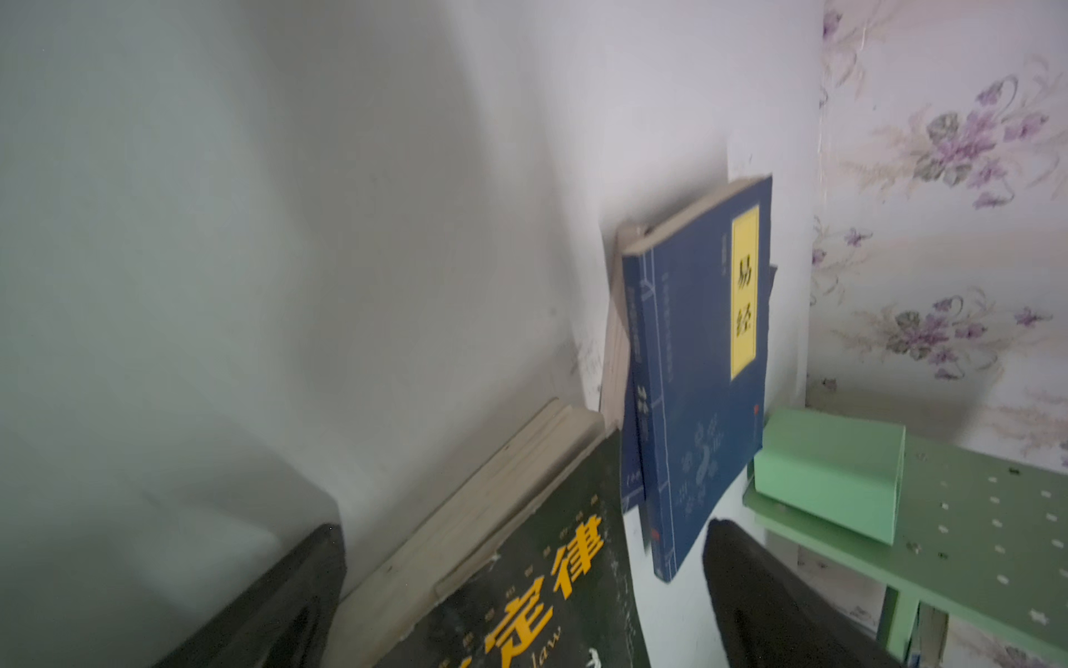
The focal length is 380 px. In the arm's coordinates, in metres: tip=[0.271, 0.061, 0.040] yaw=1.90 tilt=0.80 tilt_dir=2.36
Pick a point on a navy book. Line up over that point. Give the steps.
Navy book: at (695, 268)
Where the gripper would land: (471, 507)
Offset right in the image: about 0.118 m
Offset up in the image: about 0.065 m
Image right, in the arm's axes = (cos(yaw), sin(yaw)) = (cos(1.90), sin(1.90)) = (-0.323, 0.946)
Image up, in the arm's axes = (-sin(yaw), cos(yaw)) = (-0.946, -0.323)
Move = offset right * image right + offset up * image up = 0.118 * (-0.323, 0.946) + 0.065 * (-0.946, -0.323) = (-0.100, 0.091) m
Target = tip + move = (0.271, 0.061) + (-0.100, 0.091) = (0.171, 0.152) m
Length of the move = sqrt((-0.100)^2 + 0.091^2) = 0.135 m
Lined up before the move (within 0.02 m)? 0.135 >= 0.02, so no
